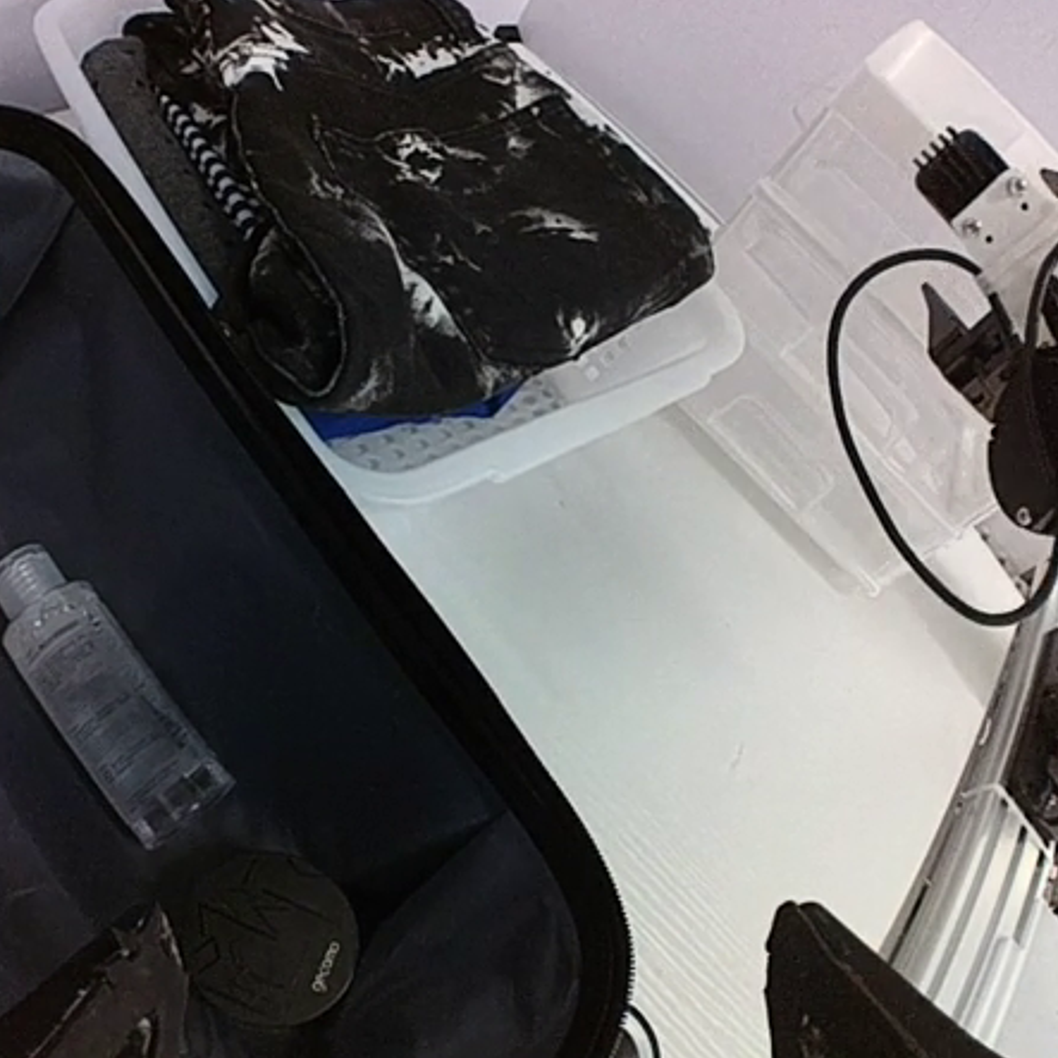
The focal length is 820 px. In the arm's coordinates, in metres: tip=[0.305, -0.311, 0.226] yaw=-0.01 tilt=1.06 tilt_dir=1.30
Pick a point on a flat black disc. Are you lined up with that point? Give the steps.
Flat black disc: at (273, 930)
Spot straight below the gripper: (241, 968)
Gap right in the picture ~ 0.010 m
Gap up in the picture ~ 0.014 m
Picture right, in the arm's axes = (cos(yaw), sin(yaw)) = (cos(-0.01), sin(-0.01)) = (1.000, -0.010)
Picture up, in the arm's axes = (-sin(yaw), cos(yaw)) = (0.010, 1.000)
Move = gap right * picture right + gap up * picture up = 0.010 * (1.000, -0.010) + 0.014 * (0.010, 1.000) = (0.010, 0.014) m
Goal = tip + move = (0.305, -0.311) + (0.010, 0.014) = (0.315, -0.297) m
Length of the move = sqrt(0.010**2 + 0.014**2) = 0.017 m
Lined up (within 0.02 m)? 0.017 < 0.02, so yes
